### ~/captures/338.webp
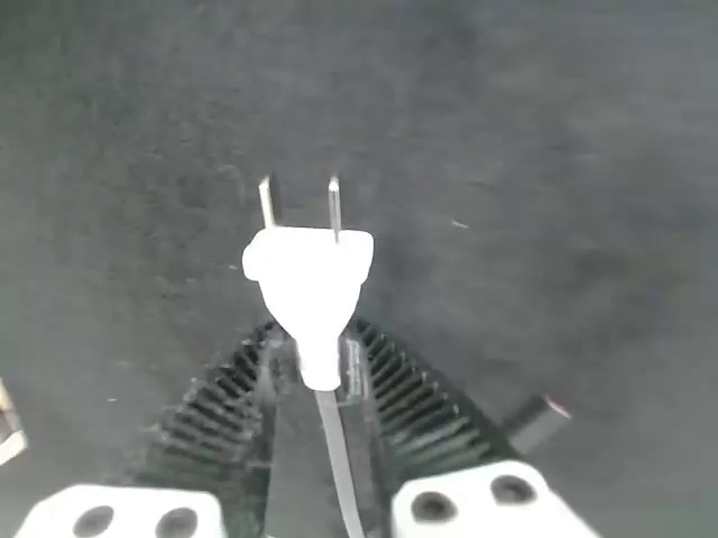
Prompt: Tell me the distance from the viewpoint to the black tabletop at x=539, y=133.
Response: 4.7 inches

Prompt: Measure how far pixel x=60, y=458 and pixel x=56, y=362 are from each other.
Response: 2.3 inches

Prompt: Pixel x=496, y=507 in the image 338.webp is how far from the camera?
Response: 3.0 inches

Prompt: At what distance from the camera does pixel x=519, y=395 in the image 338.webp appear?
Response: 6.0 inches

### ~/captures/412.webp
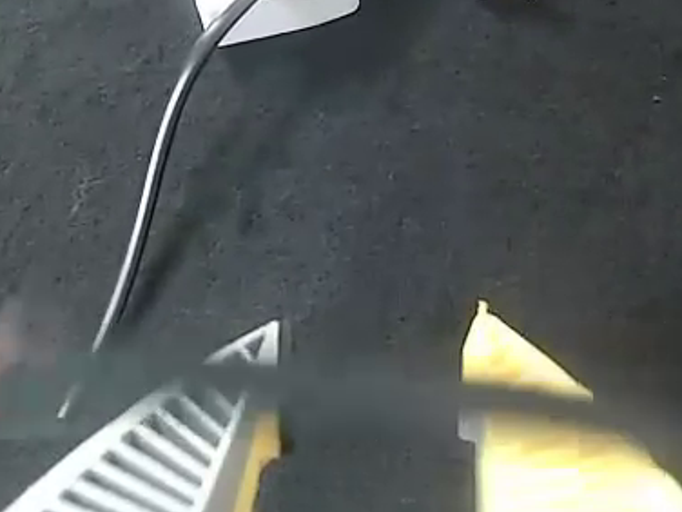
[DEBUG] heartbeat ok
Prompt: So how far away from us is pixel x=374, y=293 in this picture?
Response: 9.0 inches

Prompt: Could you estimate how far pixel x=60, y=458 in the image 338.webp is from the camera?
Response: 8.4 inches

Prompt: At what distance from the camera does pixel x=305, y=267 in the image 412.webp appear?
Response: 9.3 inches

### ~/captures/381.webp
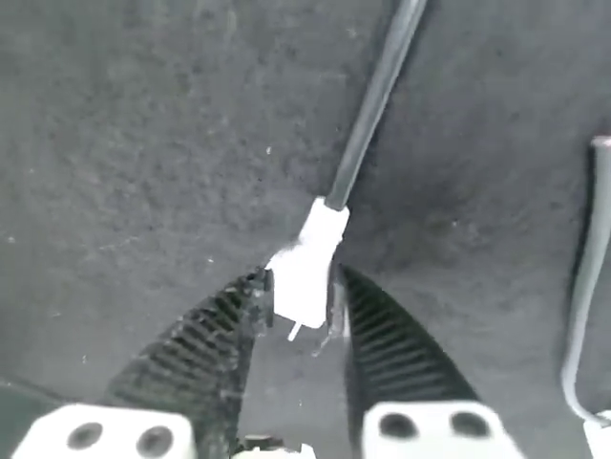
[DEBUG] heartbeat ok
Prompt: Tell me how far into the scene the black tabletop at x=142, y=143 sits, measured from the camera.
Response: 4.5 inches

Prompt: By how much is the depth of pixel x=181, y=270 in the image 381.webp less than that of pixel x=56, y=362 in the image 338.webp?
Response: 1.5 inches

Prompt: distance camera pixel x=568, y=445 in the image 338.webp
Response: 6.2 inches

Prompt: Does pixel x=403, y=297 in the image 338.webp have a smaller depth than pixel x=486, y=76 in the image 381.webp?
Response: No

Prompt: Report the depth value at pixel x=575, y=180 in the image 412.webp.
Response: 9.0 inches

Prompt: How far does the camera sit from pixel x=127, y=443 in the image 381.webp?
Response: 2.9 inches

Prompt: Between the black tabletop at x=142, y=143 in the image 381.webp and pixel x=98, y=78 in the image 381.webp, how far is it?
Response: 0.7 inches

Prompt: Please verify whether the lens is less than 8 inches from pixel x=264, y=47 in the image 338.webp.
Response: Yes

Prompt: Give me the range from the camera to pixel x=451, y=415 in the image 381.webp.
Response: 3.1 inches

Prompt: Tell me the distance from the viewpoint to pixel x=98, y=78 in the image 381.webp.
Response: 4.0 inches

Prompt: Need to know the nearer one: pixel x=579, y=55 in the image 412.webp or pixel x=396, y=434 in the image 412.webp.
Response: Pixel x=396, y=434 in the image 412.webp

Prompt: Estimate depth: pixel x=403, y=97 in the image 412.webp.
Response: 10.0 inches

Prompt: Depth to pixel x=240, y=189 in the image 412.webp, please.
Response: 9.9 inches

